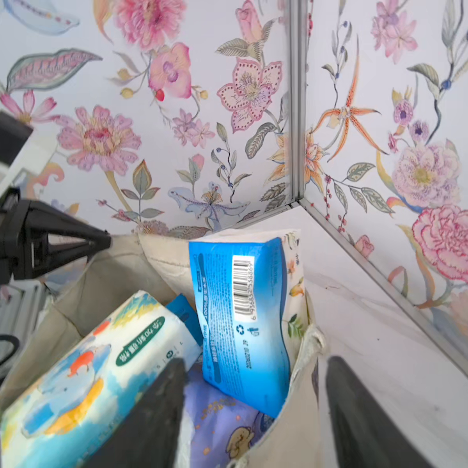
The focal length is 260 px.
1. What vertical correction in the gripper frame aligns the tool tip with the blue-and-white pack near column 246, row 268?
down 25 mm
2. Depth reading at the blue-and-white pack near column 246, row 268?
192 mm
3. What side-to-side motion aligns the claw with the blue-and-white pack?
left 7 mm
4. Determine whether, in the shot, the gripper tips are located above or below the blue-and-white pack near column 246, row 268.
below
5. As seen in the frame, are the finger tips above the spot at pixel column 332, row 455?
yes
